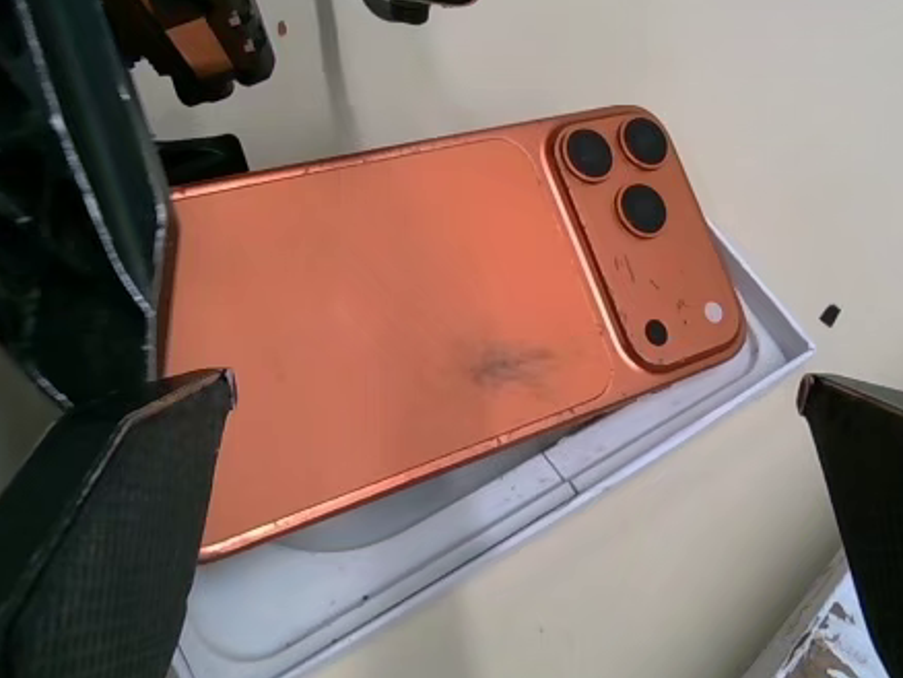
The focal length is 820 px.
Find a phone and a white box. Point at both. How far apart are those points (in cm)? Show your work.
Phone: at (421, 306), depth ≈ 19.1 cm
White box: at (285, 604), depth ≈ 19.8 cm
Difference across the image ≈ 8.0 cm
Depth difference = 19.8 - 19.1 = 0.7 cm
Distance = √(difference across the image² + depth difference²) = √(8.0² + 0.7²) = 8.0 cm
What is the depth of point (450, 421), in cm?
18.9
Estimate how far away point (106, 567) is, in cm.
6.7
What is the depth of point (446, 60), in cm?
29.3
